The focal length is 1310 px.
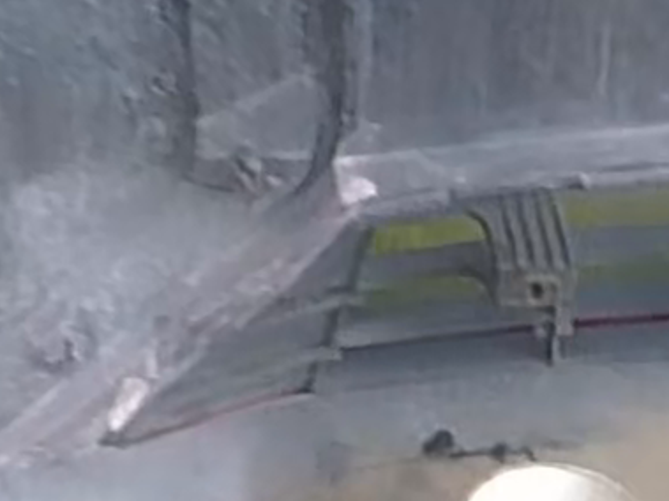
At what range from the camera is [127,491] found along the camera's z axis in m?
0.73

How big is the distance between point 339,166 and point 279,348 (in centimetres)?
9.5

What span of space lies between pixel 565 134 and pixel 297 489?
0.24 m

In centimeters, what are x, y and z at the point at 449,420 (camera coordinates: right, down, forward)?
(6.7, 9.9, 76.3)

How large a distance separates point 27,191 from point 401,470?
0.878 ft

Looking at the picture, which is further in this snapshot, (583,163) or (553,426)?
(553,426)

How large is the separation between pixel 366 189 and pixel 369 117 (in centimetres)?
4.3

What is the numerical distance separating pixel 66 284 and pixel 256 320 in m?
0.10

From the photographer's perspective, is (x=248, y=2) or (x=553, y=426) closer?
(x=248, y=2)

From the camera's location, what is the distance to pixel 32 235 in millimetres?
629

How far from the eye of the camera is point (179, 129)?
645 mm

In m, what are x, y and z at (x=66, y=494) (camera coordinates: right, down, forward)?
(-0.149, 0.136, 0.729)

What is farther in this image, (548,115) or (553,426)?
(553,426)

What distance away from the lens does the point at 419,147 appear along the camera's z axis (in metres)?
0.66

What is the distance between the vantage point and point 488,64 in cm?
65.3

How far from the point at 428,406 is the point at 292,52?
0.807 feet

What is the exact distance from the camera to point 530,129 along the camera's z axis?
0.66 m

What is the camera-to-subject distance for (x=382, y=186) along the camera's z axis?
638 millimetres

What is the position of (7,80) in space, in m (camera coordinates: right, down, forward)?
(-0.144, -0.075, 0.581)

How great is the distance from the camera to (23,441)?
64.3cm

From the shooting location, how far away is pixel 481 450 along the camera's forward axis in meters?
0.75
